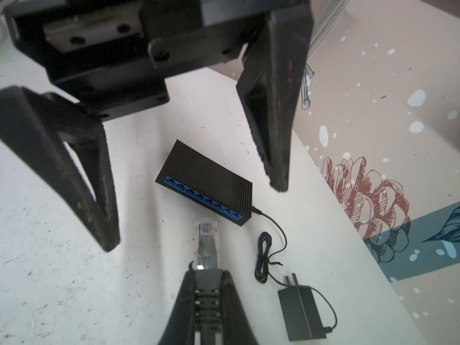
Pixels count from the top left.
Operator: Compute the depth of the switch seen at (x=204, y=182) in camera coordinates. Round it.
Robot: 27cm.
Operator: Measure the width of the switch seen at (x=204, y=182) from the image. Round it.
Robot: 7cm.
Operator: which one is more distant the small black adapter seen at (x=302, y=312) or the plug seen at (x=205, y=238)
Robot: The small black adapter.
